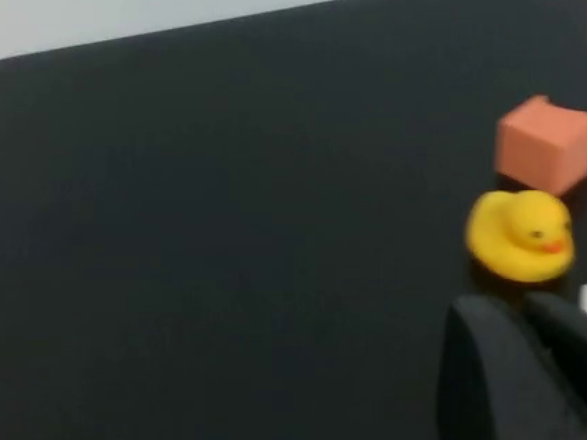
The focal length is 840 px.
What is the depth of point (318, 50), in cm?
69.3
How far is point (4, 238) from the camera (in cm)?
55.1
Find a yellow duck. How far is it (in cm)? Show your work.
Location: (523, 236)
Endpoints: (520, 192), (520, 283)
Size in pixels = 283 - 192 = 91 px
Real size ~ 4.9 cm
Depth = focal length * real size / size in pixels = 840 * 4.9 / 91 = 45.2 cm
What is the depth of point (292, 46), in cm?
70.6
